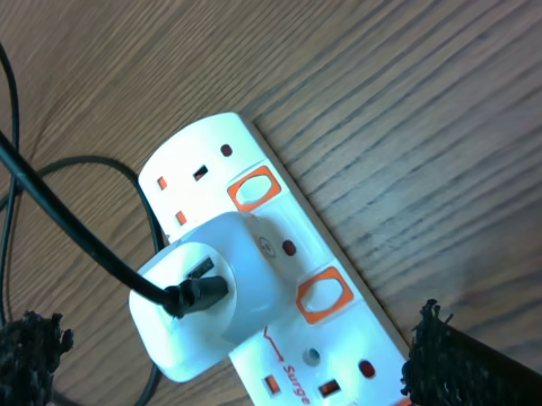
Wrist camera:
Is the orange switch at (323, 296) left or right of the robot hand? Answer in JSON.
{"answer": "right"}

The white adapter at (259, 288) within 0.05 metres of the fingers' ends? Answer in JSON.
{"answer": true}

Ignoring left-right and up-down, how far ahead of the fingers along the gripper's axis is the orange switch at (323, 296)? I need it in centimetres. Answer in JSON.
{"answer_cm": 4.9}

